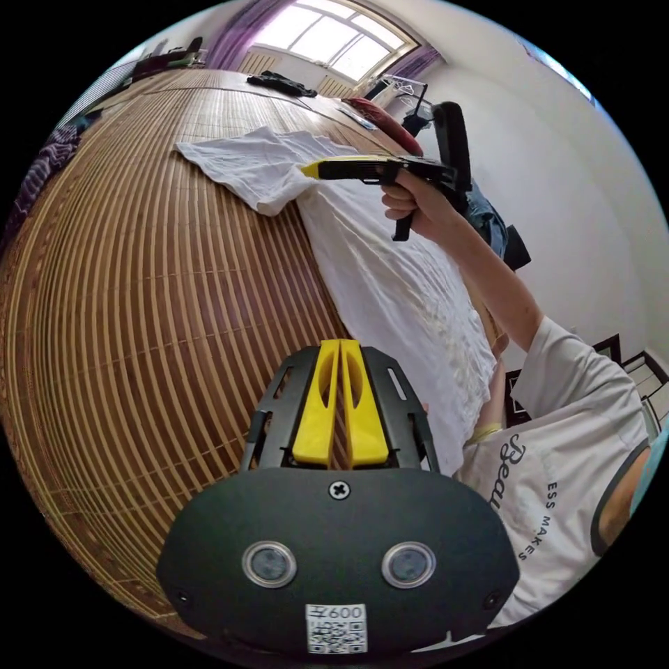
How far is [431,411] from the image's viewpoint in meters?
0.306

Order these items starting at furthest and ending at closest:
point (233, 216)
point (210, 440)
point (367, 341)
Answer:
point (367, 341) > point (233, 216) > point (210, 440)

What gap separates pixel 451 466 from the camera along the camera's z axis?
321 mm

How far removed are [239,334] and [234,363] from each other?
0.026 metres

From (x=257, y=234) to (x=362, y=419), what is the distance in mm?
227

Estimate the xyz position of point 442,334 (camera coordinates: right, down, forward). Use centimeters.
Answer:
(23.6, -1.7, 41.3)

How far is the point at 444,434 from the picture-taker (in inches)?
12.57

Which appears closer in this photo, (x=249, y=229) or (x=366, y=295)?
(x=249, y=229)

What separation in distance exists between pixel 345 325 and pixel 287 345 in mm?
89

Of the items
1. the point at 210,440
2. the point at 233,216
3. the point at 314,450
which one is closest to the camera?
the point at 314,450

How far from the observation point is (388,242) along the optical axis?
369 millimetres

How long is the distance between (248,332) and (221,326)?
0.025 meters

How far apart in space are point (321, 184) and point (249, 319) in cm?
27.7

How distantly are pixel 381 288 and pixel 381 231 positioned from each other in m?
0.157

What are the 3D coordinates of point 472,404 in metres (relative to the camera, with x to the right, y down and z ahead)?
(0.360, 0.170, 0.439)

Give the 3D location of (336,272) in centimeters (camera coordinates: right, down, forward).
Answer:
(-0.4, -9.5, 26.2)

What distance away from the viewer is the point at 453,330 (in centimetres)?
46.3

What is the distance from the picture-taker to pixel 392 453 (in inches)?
2.50

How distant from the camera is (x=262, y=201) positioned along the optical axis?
20.1cm

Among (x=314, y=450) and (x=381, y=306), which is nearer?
(x=314, y=450)

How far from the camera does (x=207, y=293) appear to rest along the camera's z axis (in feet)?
0.493

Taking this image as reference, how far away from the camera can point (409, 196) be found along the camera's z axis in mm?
184

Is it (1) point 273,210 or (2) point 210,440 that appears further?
(1) point 273,210
